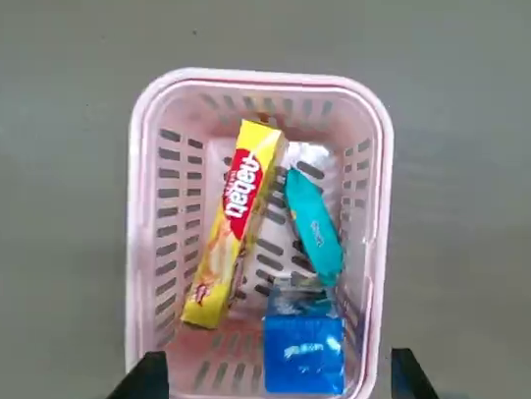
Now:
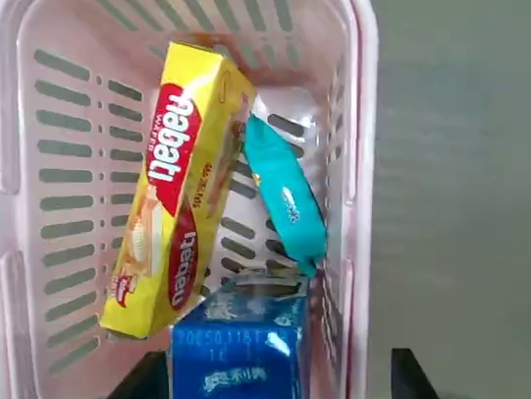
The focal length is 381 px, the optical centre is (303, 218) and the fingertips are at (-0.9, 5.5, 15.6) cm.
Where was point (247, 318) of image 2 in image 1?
[309, 313]
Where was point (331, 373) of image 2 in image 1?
[351, 353]
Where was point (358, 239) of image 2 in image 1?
[377, 264]
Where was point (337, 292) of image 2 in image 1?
[356, 297]
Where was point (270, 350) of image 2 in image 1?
[326, 333]
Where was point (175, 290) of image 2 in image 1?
[231, 294]
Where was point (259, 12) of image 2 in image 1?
[311, 107]
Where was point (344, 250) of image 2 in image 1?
[366, 270]
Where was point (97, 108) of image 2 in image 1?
[182, 160]
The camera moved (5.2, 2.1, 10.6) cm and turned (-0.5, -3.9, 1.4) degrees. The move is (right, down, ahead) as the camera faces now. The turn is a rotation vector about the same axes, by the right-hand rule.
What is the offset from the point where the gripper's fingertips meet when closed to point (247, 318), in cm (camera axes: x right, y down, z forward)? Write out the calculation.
Match in image 1: (309, 313)
Lens distortion: small
Without the rotation = (309, 313) rotated by (0.5, 3.9, -1.4) degrees = (337, 309)
Shift in x = 337 − 247 = 90 px
Pixels from centre = 337 − 303 = 34 px
Depth = (focal length × move right − pixels from centre × move ahead) ÷ shift = (381 × 5.2 − 34 × 10.6) ÷ 90 = (1981.2 − 360.4) ÷ 90 = 1620.8 ÷ 90 = 18.0 cm
Right of the camera = (x − centre x) × depth ÷ focal length = (247 − 303) × 18.0 ÷ 381 = -2.6 cm
Down from the camera = (y − centre y) × depth ÷ focal length = (318 − 218) × 18.0 ÷ 381 = 4.7 cm
Offset = (right, down, depth) − fingertips = (-2.6, 4.7, 18.0) − (-0.9, 5.5, 15.6) = (-1.7, -0.8, 2.4) cm
Between the fingers? no
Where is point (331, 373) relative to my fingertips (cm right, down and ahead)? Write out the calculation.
Match in image 1: (351, 353)
Lens distortion: small
Without the rotation = (351, 353) rotated by (0.5, 3.9, -1.4) degrees = (381, 349)
Shift in x = 381 − 331 = 50 px
Pixels from centre = 381 − 303 = 78 px
Depth = (focal length × move right − pixels from centre × move ahead) ÷ shift = (381 × 5.2 − 78 × 10.6) ÷ 50 = (1981.2 − 826.8) ÷ 50 = 1154.4 ÷ 50 = 23.1 cm
Right of the camera = (x − centre x) × depth ÷ focal length = (331 − 303) × 23.1 ÷ 381 = 1.7 cm
Down from the camera = (y − centre y) × depth ÷ focal length = (373 − 218) × 23.1 ÷ 381 = 9.4 cm
Offset = (right, down, depth) − fingertips = (1.7, 9.4, 23.1) − (-0.9, 5.5, 15.6) = (2.6, 3.9, 7.5) cm
Between the fingers? no
